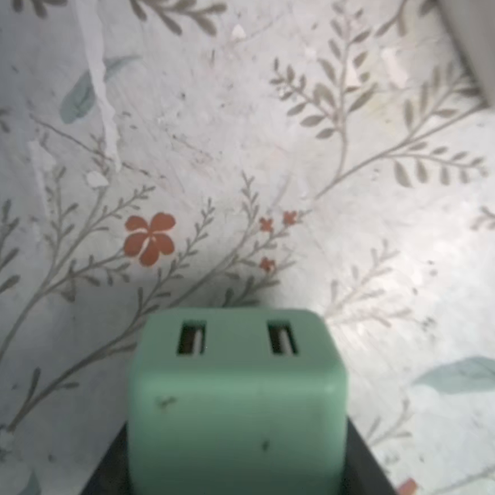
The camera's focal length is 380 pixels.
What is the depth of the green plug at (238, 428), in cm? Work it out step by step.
Real size ≈ 3.9 cm
Edge pixels: (127, 428), (346, 428)
Size in pixels = 346 - 127 = 219 px
Distance = focal length · real size / size in pixels = 380 · 3.9 / 219 = 6.8 cm
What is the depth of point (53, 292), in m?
0.10
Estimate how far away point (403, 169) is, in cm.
10.3
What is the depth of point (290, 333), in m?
0.08
